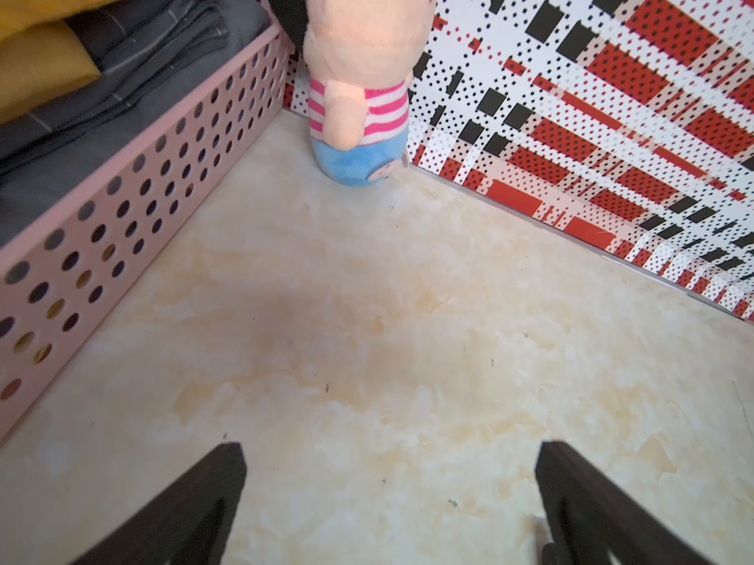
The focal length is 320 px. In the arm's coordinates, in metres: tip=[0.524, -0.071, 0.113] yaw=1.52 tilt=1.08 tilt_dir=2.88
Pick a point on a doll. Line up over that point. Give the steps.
Doll: at (359, 112)
Spot straight below the gripper: (321, 474)
Error right in the picture ≈ -0.013 m (as if seen from straight overhead; perspective puts the point's pixel right of the landing spot)
Error up in the picture ≈ 0.188 m
Picture right, in the arm's axes = (cos(yaw), sin(yaw)) = (cos(1.52), sin(1.52)) = (0.051, 0.999)
Picture up, in the arm's axes = (-sin(yaw), cos(yaw)) = (-0.999, 0.051)
Move = error right * picture right + error up * picture up = -0.013 * (0.051, 0.999) + 0.188 * (-0.999, 0.051) = (-0.188, -0.003) m
Goal = tip + move = (0.524, -0.071) + (-0.188, -0.003) = (0.336, -0.074) m
Length of the move = sqrt((-0.188)^2 + (-0.003)^2) = 0.188 m
Lined up before the move (within 0.02 m)? 0.188 >= 0.02, so no
